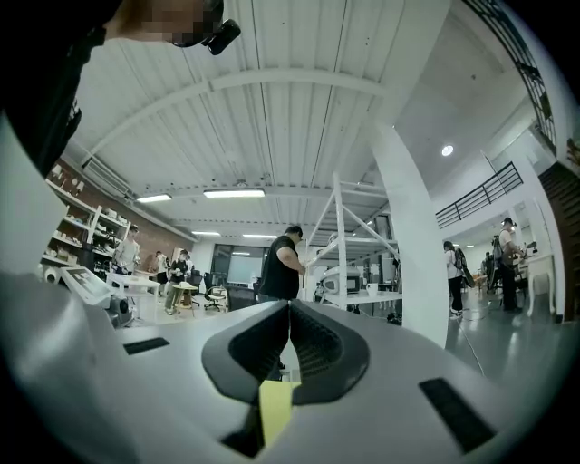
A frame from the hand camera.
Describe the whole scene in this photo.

A wide, fisheye view shows a large indoor workspace with a white ceiling, strip lights, shelves and several people standing around. A person in dark clothing stands near a white frame in the middle, and another leans in close at the top left. In the foreground are the dark jaws of a gripper, with something yellow just below them.

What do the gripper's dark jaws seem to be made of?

They seem to be made of black rubber or plastic.

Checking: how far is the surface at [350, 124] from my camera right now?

Approximately 1.35 m.

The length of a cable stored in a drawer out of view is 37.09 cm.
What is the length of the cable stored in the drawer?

The cable is 37.09 cm long.

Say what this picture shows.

It shows a gripper's view of a busy, open indoor workspace with people, shelves and tables in the background.

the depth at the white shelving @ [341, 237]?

About 0.90 m from the camera.

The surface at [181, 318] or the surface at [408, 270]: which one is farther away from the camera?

The surface at [181, 318] is further.

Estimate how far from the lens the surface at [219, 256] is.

Maybe 4.83 m.

